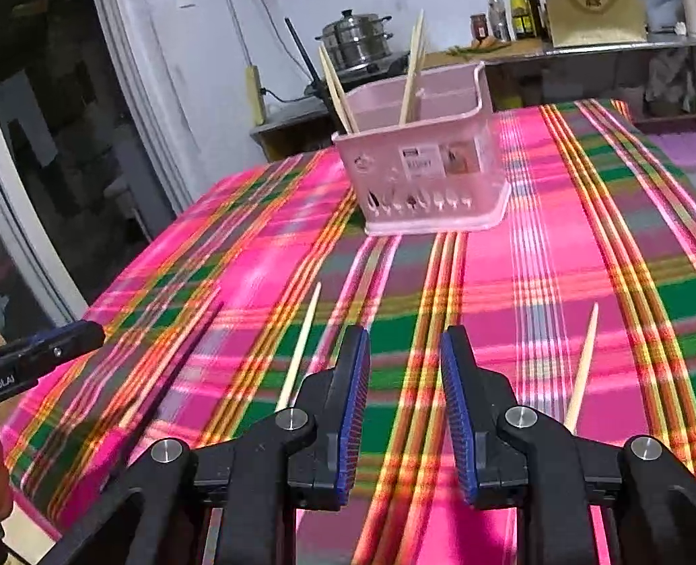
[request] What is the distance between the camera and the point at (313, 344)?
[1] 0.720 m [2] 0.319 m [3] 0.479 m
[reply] 2
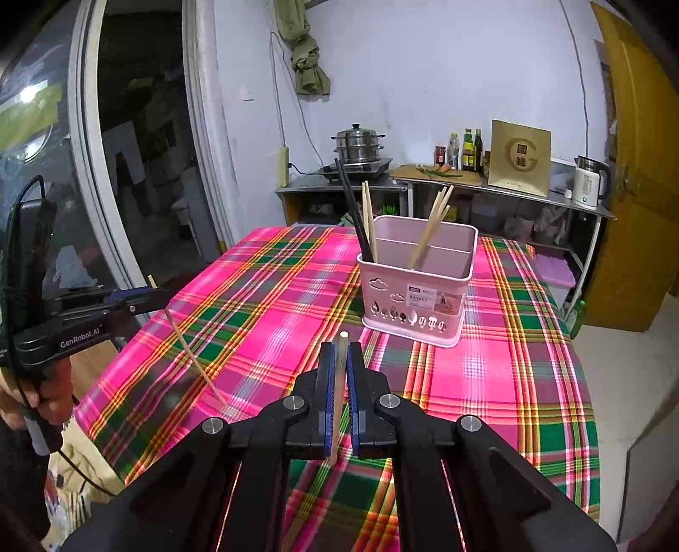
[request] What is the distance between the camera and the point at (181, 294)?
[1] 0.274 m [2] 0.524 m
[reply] 2
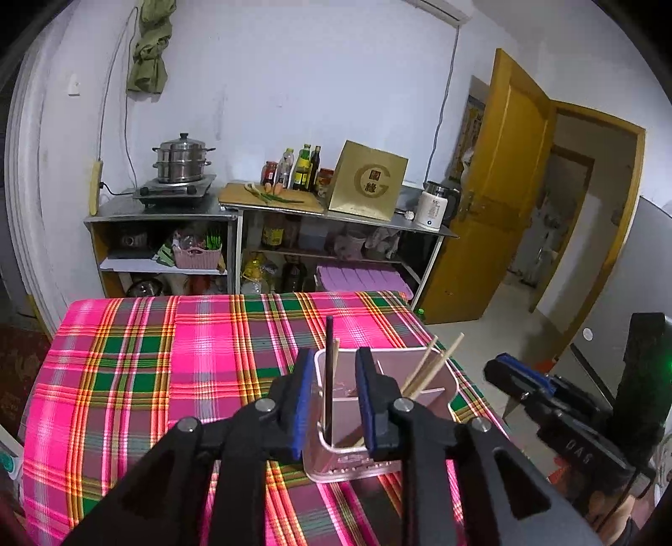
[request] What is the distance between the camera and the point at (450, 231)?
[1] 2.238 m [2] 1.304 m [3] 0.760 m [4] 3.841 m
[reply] 2
